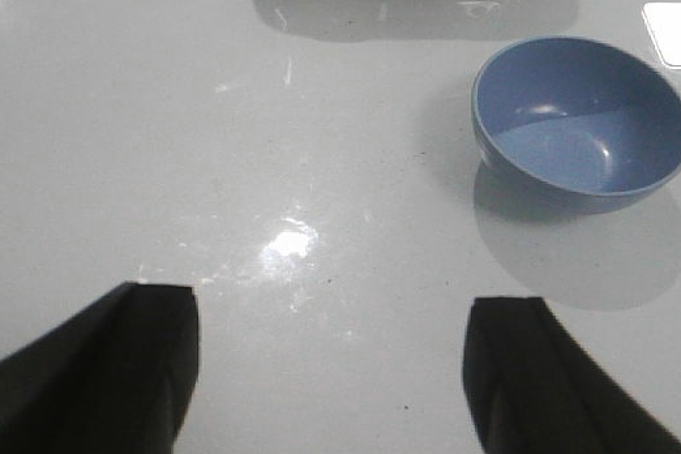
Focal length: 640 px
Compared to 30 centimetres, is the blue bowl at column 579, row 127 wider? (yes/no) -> No.
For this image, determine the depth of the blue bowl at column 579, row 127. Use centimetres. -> It's 45.9 centimetres away.
